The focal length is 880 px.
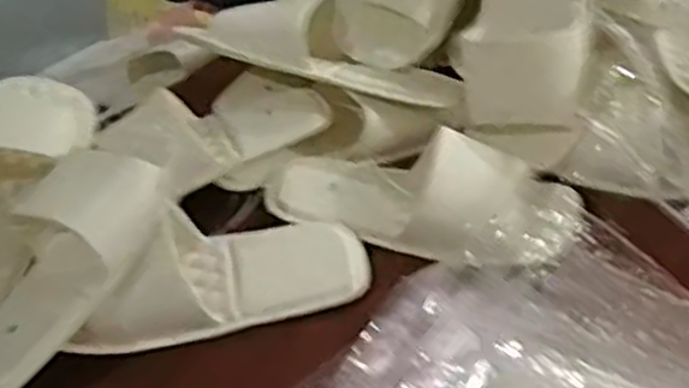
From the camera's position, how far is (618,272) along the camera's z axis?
0.549 meters

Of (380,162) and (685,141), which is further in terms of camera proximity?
(380,162)

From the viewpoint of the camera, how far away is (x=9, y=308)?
605mm

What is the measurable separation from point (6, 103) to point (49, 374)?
23.8cm

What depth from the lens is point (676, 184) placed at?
26.10 inches

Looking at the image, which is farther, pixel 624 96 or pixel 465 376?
pixel 624 96

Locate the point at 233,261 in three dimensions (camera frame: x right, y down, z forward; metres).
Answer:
(-0.082, 0.050, 0.644)

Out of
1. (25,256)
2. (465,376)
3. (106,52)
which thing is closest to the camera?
(465,376)

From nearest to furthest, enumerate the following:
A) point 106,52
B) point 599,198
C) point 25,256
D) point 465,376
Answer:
point 465,376, point 25,256, point 599,198, point 106,52

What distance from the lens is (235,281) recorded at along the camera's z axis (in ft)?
2.067

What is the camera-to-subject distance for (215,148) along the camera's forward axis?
0.725 m

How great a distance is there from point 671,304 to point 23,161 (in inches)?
18.65

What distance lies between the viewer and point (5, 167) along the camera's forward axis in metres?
0.665

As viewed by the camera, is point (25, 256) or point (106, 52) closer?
point (25, 256)

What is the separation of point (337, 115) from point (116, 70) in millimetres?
468

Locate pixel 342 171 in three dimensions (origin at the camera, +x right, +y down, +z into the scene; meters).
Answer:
(-0.002, -0.019, 0.721)

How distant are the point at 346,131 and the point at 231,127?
0.097 meters

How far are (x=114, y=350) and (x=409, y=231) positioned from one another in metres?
0.224

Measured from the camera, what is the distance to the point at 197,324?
1.981ft

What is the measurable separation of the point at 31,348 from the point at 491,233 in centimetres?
30.8

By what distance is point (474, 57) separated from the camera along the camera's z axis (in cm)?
73.2

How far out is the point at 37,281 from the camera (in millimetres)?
615

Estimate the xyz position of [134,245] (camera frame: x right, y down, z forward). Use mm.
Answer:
(-142, 35, 590)
